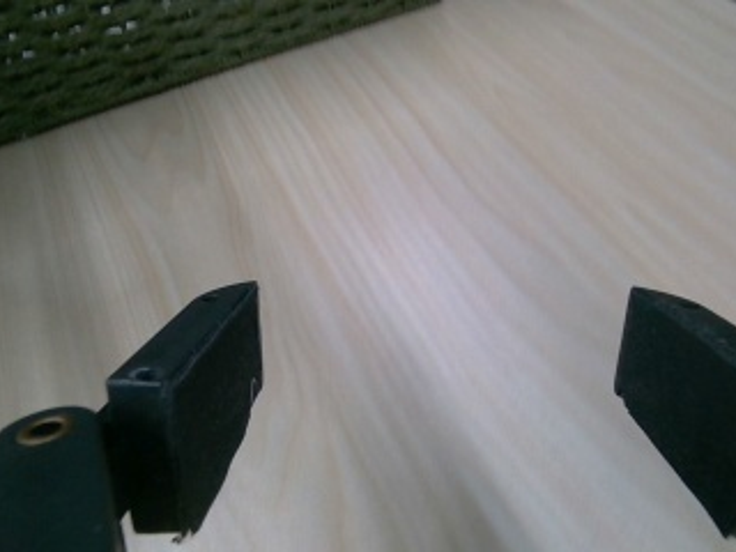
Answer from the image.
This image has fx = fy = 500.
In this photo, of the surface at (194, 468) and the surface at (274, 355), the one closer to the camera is the surface at (194, 468).
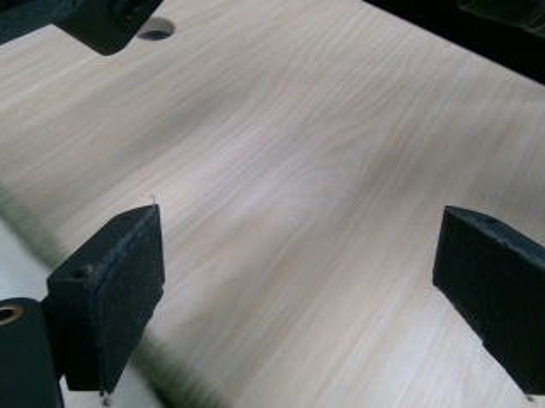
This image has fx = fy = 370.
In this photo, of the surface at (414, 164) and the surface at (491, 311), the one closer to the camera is the surface at (491, 311).
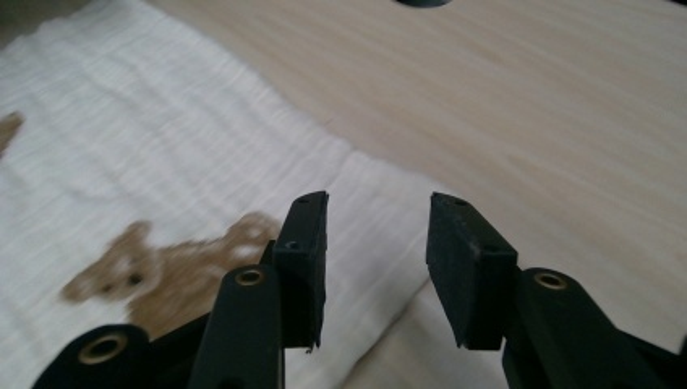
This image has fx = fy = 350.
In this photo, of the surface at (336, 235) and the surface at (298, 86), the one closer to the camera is the surface at (336, 235).
